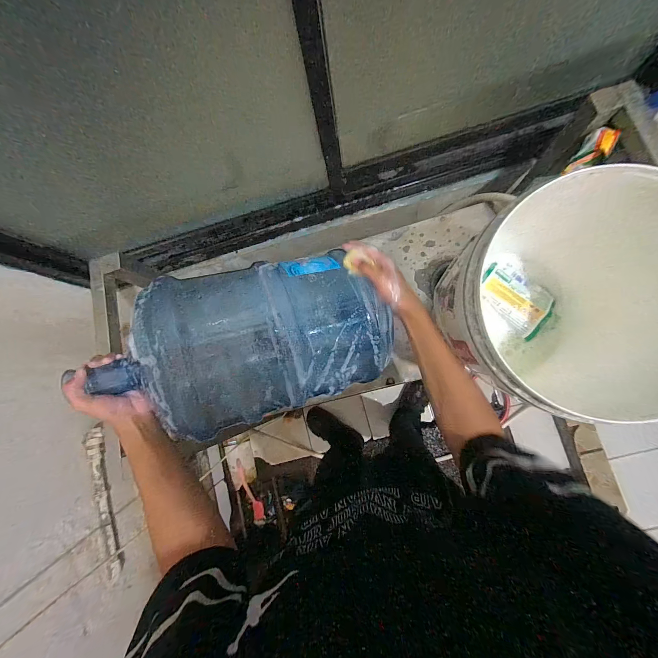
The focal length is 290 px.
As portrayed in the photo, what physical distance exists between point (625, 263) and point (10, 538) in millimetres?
1390

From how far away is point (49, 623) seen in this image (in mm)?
657

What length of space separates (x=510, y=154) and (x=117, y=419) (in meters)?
0.980

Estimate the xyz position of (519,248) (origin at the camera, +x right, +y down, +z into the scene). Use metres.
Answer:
(0.399, -0.169, 0.602)

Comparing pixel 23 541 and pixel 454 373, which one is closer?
pixel 454 373

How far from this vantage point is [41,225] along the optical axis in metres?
0.569

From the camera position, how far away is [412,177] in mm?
718

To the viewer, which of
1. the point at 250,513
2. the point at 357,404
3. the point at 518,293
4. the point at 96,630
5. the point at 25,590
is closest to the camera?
the point at 518,293

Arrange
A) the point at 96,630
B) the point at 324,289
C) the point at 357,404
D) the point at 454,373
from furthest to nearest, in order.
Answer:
the point at 357,404
the point at 96,630
the point at 324,289
the point at 454,373

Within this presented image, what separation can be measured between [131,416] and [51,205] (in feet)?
1.506

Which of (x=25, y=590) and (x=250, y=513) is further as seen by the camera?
(x=250, y=513)

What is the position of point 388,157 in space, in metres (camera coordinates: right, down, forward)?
(0.140, -0.402, 0.671)

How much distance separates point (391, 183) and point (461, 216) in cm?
18.8

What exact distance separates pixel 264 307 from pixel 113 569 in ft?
3.235

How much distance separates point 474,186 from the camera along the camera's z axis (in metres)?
0.752

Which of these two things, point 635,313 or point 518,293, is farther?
point 518,293

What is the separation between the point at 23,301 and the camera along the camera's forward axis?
77.2 cm

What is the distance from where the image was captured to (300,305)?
1.395ft

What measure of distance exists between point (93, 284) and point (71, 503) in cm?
66.0

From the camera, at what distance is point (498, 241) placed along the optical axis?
0.600 meters

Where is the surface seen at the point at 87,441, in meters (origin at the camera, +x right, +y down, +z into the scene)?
(-0.740, 0.344, 0.876)

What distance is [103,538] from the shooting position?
83.5 cm

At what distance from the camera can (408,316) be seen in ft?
1.431
